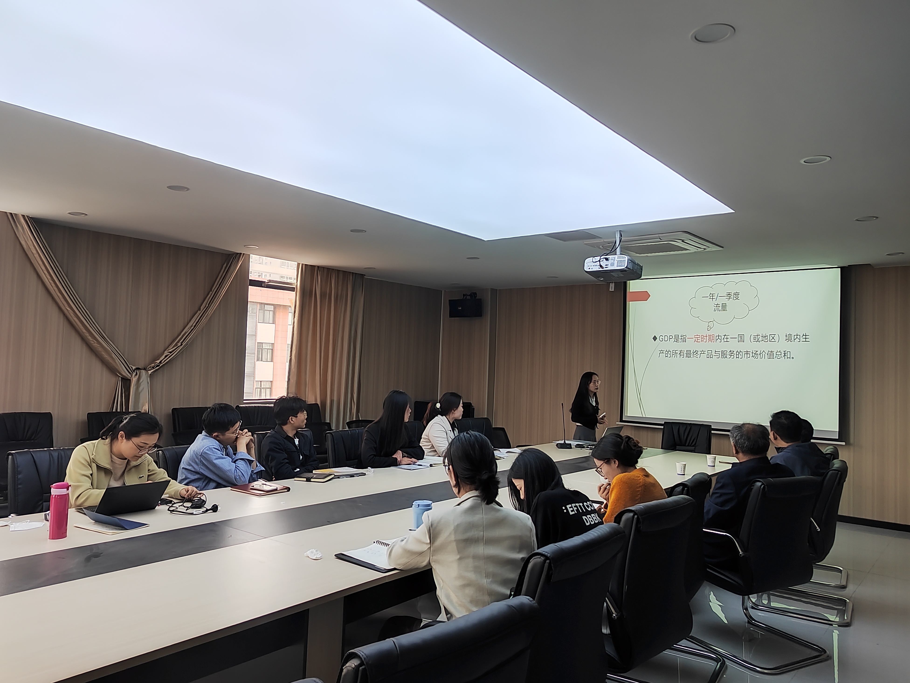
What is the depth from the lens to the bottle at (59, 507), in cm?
267.4
